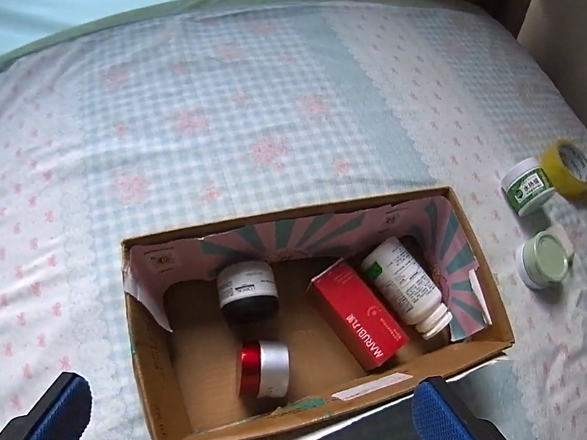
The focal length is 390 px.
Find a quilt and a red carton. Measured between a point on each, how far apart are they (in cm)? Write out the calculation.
Quilt: pixel (67, 167), depth ≈ 43.8 cm
Red carton: pixel (357, 317), depth ≈ 34.6 cm
Difference across the image ≈ 37.6 cm
Depth difference = 43.8 - 34.6 = 9.2 cm
Total distance = sqrt(difference across the image^2 + depth difference^2) = sqrt(37.6^2 + 9.2^2) = 38.7 cm
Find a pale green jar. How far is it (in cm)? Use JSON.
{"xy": [545, 259], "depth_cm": 38.0}
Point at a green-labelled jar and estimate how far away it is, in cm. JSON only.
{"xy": [527, 187], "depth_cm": 40.2}
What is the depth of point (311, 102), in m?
0.486
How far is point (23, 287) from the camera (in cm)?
38.3
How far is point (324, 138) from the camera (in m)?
0.462
